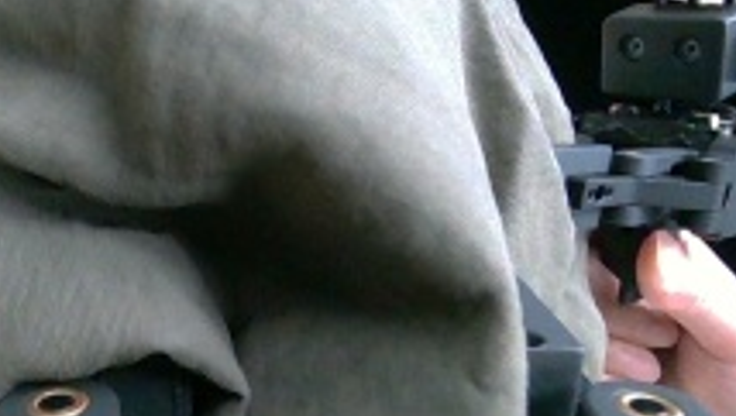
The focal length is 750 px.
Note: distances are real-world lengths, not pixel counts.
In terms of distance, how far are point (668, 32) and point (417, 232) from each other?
23.5 centimetres

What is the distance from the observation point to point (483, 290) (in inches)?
2.81

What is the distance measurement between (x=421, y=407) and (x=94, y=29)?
0.160ft

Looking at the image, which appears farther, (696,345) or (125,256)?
(696,345)

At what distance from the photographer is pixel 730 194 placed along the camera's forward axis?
23.6 cm

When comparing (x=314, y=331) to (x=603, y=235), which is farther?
(x=603, y=235)

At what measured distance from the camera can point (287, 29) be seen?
72 millimetres

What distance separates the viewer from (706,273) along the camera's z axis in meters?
0.250

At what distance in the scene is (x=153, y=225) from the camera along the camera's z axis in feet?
0.259

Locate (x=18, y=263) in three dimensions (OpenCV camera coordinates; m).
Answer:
(-0.036, 0.006, 0.072)

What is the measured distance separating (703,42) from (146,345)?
9.66 inches

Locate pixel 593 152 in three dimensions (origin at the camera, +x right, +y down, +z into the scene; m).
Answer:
(0.060, -0.015, 0.217)

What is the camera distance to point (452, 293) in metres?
0.072

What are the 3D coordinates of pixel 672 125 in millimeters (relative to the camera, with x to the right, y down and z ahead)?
(101, -28, 274)

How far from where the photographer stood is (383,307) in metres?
0.075

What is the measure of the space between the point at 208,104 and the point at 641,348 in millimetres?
246

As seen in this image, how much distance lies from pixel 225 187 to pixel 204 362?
1.9 cm

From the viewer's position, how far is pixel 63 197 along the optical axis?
0.247ft

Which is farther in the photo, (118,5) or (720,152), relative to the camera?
(720,152)

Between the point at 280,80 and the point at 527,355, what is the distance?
3.5 centimetres

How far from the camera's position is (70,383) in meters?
0.072
